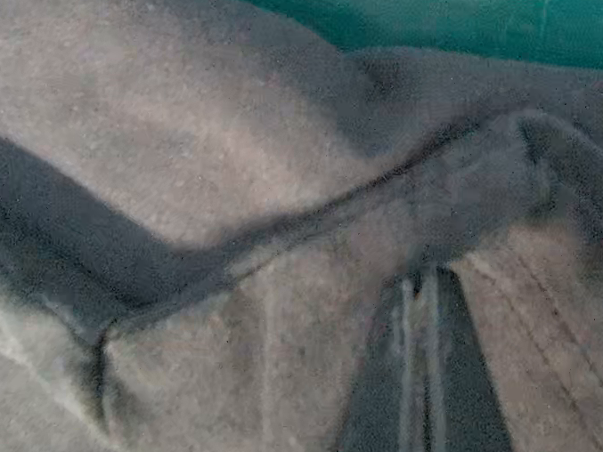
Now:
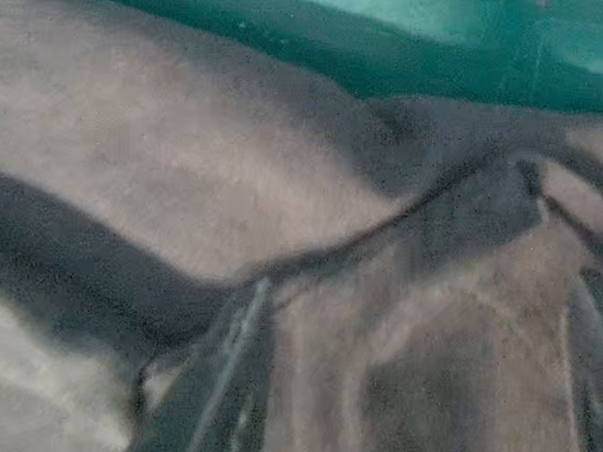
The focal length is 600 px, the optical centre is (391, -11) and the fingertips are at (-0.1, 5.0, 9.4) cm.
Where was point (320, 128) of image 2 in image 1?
[293, 79]
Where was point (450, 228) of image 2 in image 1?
[441, 193]
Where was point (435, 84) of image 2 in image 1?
[427, 35]
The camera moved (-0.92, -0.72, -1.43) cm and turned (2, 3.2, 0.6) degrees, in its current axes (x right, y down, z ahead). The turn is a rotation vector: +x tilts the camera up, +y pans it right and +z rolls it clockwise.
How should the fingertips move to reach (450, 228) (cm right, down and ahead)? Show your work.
Same point in image 1: (441, 193)
Lens distortion: small
Without the rotation = (441, 193) rotated by (-2, -3.2, -0.6) degrees = (410, 216)
Disparity in x = 410 - 450 = -40 px
Pixels from centre = 410 - 391 = 19 px
Depth = (focal length × move right - pixels from centre × move ahead) / disparity = (600 × (-0.92) - 19 × (-1.43)) / (-40) = (-552 - (-27.17)) / (-40) = -524.83 / (-40) = 13.1 cm
Right of the camera ≈ 1.3 cm
Down from the camera ≈ 4.9 cm
From the fingertips = (right, down, depth) - fingertips = (1.3, 4.9, 13.1) - (-0.1, 5.0, 9.4) = (1.4, -0.1, 3.7) cm
Would closing now pinch that exact spot? no
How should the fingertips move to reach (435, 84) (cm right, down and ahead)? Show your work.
Same point in image 1: (427, 35)
Lens distortion: small
Without the rotation = (427, 35) rotated by (-2, -3.2, -0.6) degrees = (394, 56)
Disparity in x = 394 - 435 = -41 px
Pixels from centre = 394 - 391 = 3 px
Depth = (focal length × move right - pixels from centre × move ahead) / disparity = (600 × (-0.92) - 3 × (-1.43)) / (-41) = (-552 - (-4.29)) / (-41) = -547.71 / (-41) = 13.4 cm
Right of the camera = (x - centre x) × depth / focal length = (435 - 391) × 13.4 / 600 = 1.0 cm
Down from the camera = (y - centre y) × depth / focal length = (84 - (-11)) × 13.4 / 600 = 2.1 cm
From the fingertips = (right, down, depth) - fingertips = (1.0, 2.1, 13.4) - (-0.1, 5.0, 9.4) = (1.1, -2.9, 4.0) cm
Would closing now pinch that exact spot? no
